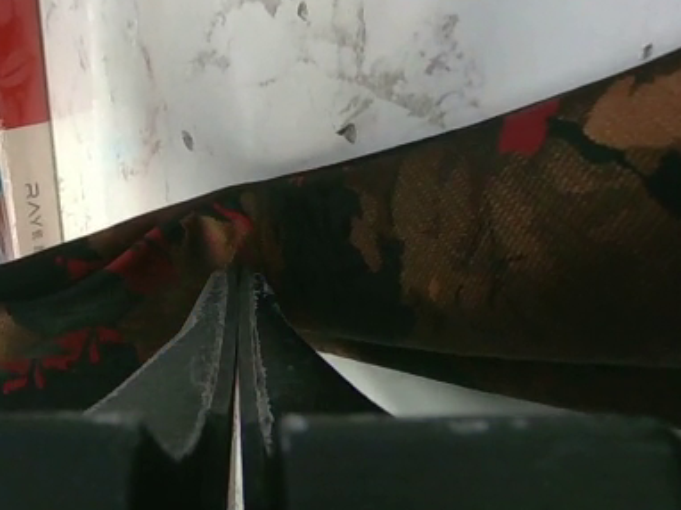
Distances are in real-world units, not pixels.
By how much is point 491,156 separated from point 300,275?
0.052m

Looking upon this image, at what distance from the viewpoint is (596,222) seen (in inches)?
3.35

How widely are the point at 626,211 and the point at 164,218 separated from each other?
0.099 meters

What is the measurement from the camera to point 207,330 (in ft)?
0.349

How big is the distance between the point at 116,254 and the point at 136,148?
0.062 meters

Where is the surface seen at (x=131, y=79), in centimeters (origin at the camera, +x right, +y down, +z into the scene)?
(-5.9, -5.0, 18.8)

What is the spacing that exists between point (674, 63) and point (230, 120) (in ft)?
0.322

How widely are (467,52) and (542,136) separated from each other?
0.68 inches

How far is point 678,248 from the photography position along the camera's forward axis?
0.259ft

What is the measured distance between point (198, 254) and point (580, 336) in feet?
0.271

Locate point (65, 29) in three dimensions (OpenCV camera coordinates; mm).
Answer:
(-92, -75, 218)

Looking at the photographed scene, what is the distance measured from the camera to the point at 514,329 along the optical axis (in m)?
0.100

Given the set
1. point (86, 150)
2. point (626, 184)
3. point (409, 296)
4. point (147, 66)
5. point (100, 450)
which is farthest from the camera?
point (86, 150)

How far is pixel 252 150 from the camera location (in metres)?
0.150

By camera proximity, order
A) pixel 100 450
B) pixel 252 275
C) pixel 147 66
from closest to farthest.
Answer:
1. pixel 100 450
2. pixel 252 275
3. pixel 147 66

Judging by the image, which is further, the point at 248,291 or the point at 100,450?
the point at 248,291

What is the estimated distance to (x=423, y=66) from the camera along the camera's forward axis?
0.105 m

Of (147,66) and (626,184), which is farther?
(147,66)

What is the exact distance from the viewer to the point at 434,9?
3.92 inches

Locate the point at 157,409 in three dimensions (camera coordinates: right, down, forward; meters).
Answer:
(-0.020, 0.017, 0.078)

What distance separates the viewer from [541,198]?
9.0 centimetres

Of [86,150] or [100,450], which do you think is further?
[86,150]

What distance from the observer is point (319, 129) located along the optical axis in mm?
129
